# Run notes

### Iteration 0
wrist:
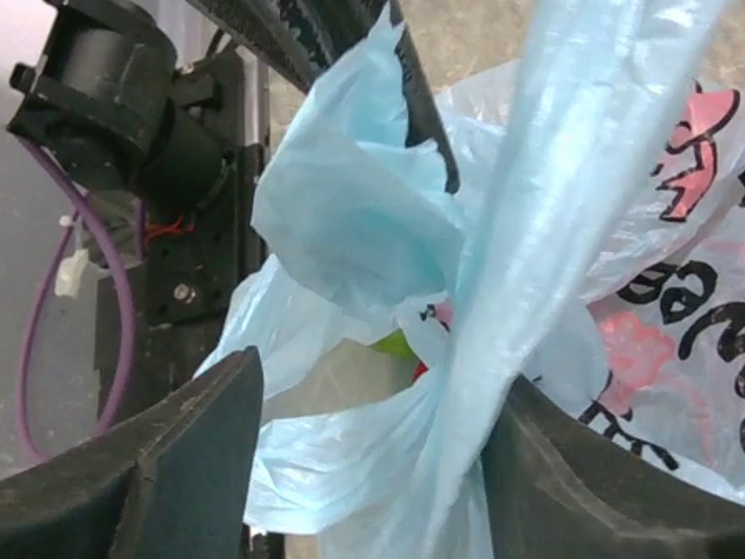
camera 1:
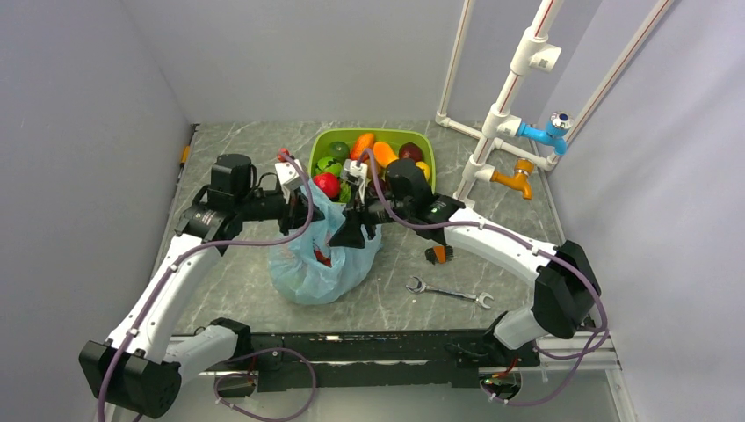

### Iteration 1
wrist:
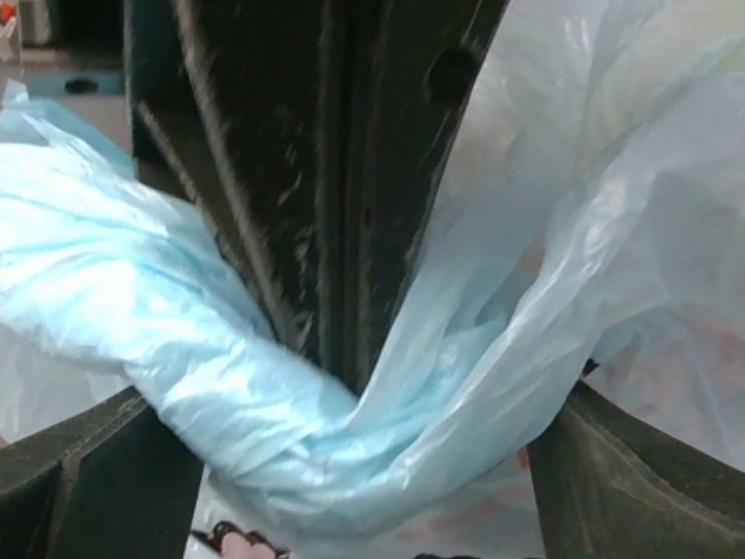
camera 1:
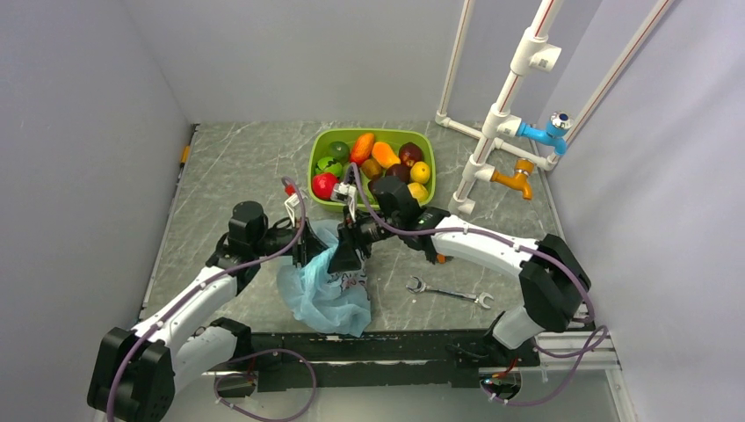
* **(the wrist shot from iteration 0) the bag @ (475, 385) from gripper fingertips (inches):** 1.5
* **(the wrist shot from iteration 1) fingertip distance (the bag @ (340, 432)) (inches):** 1.6
